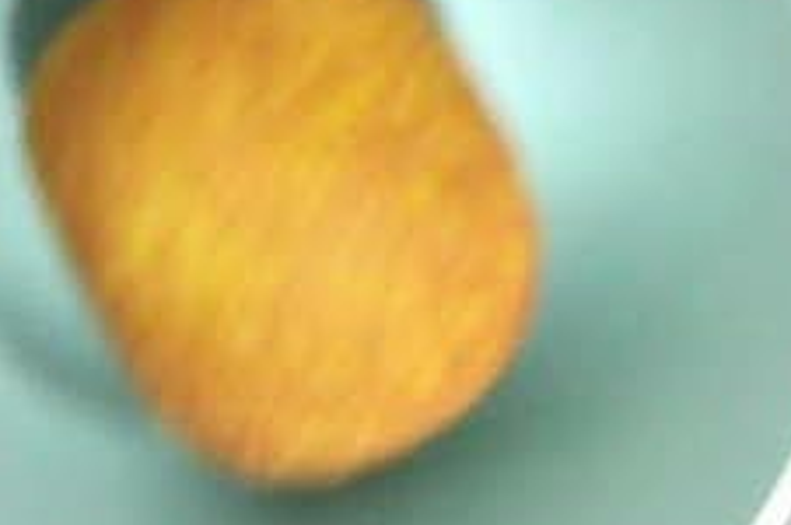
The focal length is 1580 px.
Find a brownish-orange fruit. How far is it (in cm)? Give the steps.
Pixel: (267, 155)
Edges: (87, 295), (473, 88)
Apparent span = sqrt((473 - 87)**2 + (295 - 88)**2) = 438 px
True span ~ 5.4 cm
Distance from the camera = focal length * true span / apparent span = 1580 * 5.4 / 438 = 19.5 cm
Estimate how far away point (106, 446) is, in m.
0.21
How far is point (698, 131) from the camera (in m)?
0.20
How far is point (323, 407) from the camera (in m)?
0.19
